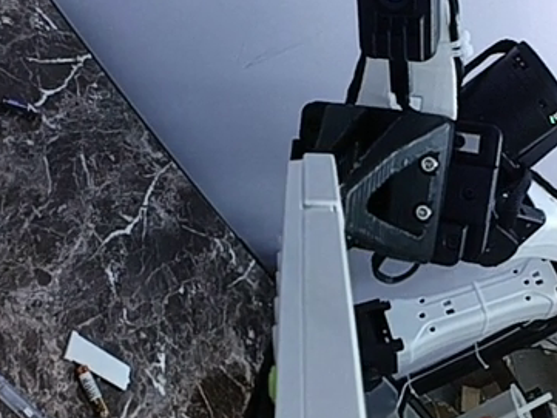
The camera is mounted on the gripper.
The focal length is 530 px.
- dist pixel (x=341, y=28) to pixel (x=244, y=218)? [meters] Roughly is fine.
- approx 0.30 meters
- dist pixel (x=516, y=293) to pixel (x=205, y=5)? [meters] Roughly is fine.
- approx 0.51 meters
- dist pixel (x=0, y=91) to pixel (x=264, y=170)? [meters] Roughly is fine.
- approx 0.37 meters
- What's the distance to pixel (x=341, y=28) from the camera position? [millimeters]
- Depth: 629 millimeters.
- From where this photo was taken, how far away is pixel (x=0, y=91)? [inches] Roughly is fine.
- Somewhere near 18 inches.
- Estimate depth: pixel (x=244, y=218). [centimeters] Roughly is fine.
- About 77 centimeters from the camera.
